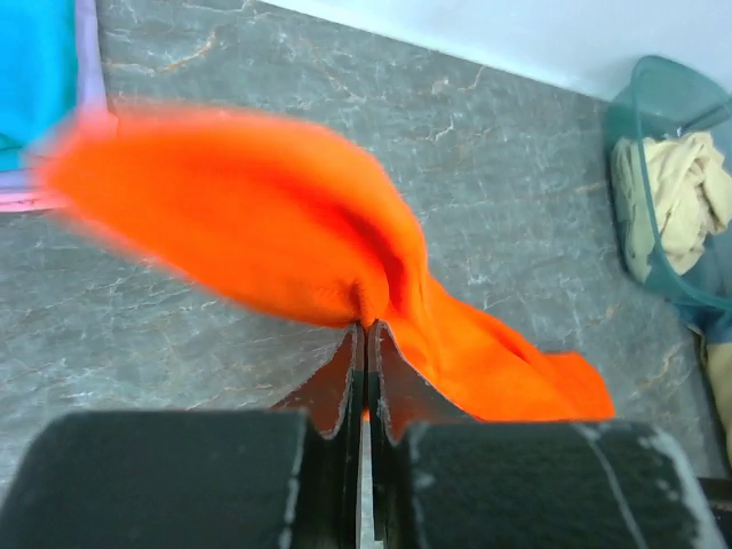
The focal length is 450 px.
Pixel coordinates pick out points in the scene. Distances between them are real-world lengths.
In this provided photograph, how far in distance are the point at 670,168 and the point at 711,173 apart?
0.08 m

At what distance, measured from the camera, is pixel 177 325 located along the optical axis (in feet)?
1.21

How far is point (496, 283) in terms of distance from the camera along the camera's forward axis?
0.51m

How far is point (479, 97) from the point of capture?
0.58m

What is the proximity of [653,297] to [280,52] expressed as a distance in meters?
0.57

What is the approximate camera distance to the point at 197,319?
376mm

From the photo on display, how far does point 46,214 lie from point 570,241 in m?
0.56

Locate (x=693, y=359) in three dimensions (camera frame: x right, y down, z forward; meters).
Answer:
(0.446, 0.116, 0.615)

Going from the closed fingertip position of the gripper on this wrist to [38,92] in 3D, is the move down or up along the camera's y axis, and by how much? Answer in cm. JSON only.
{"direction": "up", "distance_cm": 14.7}

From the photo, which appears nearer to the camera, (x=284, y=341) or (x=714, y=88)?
(x=284, y=341)

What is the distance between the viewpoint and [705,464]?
57.3cm

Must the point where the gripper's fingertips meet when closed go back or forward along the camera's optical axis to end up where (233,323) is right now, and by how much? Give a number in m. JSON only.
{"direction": "forward", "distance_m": 0.237}

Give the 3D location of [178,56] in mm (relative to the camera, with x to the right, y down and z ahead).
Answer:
(-186, -211, 427)

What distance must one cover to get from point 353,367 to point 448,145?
0.48m

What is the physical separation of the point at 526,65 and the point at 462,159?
0.662ft

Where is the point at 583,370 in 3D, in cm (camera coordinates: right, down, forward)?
(24.1, 10.7, 50.9)

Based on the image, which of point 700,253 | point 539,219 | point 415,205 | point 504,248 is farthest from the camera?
point 700,253

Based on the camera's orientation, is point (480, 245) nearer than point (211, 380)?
No

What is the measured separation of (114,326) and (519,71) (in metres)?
0.59

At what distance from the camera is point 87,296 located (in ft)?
1.14

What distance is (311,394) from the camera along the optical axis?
0.09 meters

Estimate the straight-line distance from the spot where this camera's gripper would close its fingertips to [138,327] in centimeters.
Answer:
27.9

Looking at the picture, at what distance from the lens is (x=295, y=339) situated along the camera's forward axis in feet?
1.33

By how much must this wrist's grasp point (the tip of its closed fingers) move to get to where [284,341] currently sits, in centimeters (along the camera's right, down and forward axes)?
(-7.7, 4.0, 25.0)

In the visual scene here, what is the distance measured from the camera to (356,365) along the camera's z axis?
10.3 cm

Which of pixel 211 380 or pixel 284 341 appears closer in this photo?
pixel 211 380

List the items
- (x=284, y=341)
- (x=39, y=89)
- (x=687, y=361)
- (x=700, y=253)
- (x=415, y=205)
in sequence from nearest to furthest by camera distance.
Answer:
(x=39, y=89)
(x=284, y=341)
(x=415, y=205)
(x=687, y=361)
(x=700, y=253)
